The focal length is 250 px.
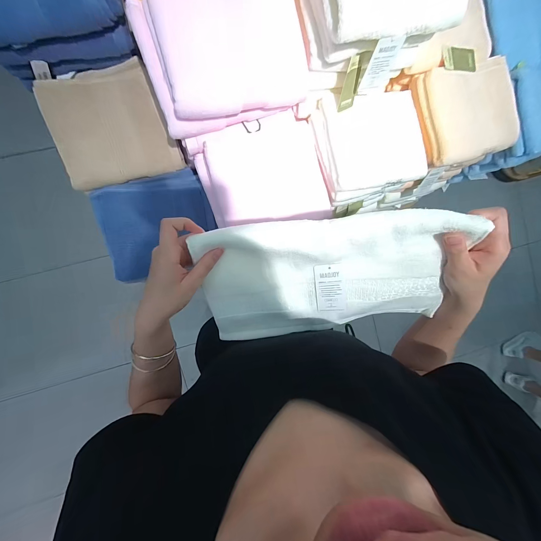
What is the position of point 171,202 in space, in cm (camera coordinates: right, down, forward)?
(-19.1, -13.0, 48.6)

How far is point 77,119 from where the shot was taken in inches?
16.64

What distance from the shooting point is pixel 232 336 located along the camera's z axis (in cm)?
38.9

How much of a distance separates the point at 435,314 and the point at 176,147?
51.5 cm

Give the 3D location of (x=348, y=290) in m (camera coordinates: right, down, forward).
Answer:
(0.107, 0.027, 0.346)

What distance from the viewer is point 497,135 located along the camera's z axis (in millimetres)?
474

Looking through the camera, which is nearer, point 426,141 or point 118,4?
point 118,4

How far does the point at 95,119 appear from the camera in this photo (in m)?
0.429

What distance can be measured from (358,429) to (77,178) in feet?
1.816

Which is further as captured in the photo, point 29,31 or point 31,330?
point 31,330

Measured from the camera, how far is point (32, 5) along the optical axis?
0.348m

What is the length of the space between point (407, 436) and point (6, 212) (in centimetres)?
229.8

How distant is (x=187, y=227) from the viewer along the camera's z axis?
0.943 feet

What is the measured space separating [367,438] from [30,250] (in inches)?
88.51

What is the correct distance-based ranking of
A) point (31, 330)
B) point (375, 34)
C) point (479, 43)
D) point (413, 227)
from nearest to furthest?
point (413, 227)
point (375, 34)
point (479, 43)
point (31, 330)

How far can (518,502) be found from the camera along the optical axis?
0.174 metres

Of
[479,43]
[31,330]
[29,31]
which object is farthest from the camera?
[31,330]

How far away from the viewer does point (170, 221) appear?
27.8 centimetres

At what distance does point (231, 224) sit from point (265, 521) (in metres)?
0.365

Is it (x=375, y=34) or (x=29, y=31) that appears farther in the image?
(x=29, y=31)

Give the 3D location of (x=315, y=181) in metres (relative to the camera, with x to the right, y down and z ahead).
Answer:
(0.083, -0.165, 0.470)

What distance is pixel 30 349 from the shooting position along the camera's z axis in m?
1.752

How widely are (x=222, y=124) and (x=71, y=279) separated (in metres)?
2.129
